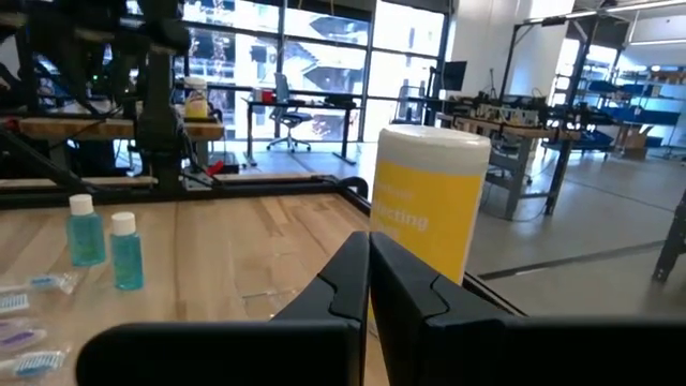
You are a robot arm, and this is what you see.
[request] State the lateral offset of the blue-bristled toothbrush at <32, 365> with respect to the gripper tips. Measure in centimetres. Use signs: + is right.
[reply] -26.9
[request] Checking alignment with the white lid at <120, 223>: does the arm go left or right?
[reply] left
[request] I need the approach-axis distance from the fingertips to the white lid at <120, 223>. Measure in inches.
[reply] 9.6
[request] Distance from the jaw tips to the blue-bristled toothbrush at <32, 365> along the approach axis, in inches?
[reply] 4.9
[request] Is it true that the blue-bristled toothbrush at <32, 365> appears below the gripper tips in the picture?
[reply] yes
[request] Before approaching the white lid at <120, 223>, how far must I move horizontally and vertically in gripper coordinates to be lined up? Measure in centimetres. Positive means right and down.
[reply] -25.0, 11.1
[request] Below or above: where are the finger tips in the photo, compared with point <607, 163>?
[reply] below
